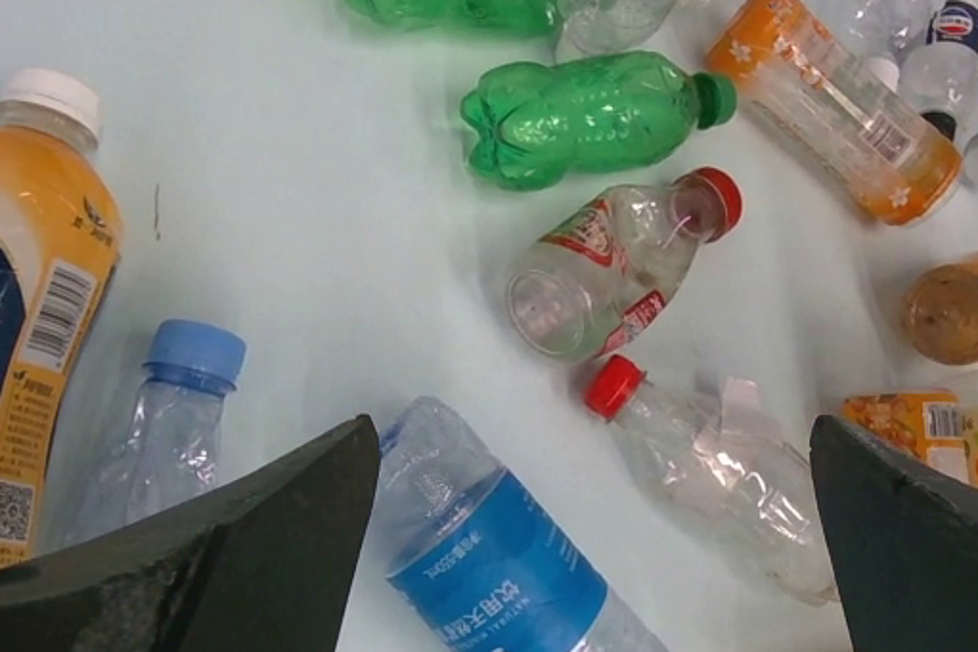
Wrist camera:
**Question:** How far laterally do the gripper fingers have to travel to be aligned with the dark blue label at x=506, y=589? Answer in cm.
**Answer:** Maybe 3.2 centimetres left.

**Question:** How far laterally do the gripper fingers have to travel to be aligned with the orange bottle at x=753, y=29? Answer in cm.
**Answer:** Maybe 9.3 centimetres right.

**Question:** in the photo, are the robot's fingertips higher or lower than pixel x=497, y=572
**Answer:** In the photo, the robot's fingertips appear higher than pixel x=497, y=572.

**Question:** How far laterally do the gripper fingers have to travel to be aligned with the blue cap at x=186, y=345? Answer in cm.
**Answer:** Maybe 15.1 centimetres left.

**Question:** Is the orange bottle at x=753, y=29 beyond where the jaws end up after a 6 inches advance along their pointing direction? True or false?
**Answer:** true

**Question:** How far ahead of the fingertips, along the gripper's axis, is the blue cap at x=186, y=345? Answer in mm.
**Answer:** 94 millimetres from the fingertips.

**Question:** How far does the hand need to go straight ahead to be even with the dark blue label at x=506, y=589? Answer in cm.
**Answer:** About 2.4 centimetres, forward only.

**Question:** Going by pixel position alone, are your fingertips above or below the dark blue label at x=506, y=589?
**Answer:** In the 2D image, the fingertips are above the dark blue label at x=506, y=589.

